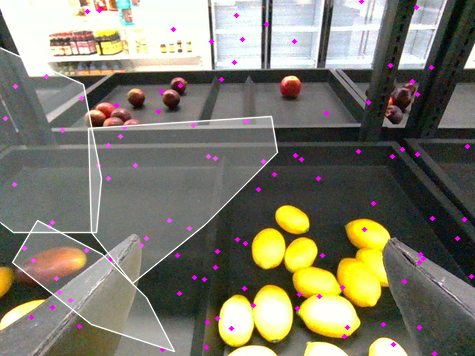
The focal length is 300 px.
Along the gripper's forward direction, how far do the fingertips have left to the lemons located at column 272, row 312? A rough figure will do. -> 23 cm
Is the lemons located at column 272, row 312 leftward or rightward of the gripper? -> right
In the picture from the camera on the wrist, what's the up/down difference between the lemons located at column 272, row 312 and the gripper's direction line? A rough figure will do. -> down 35 cm
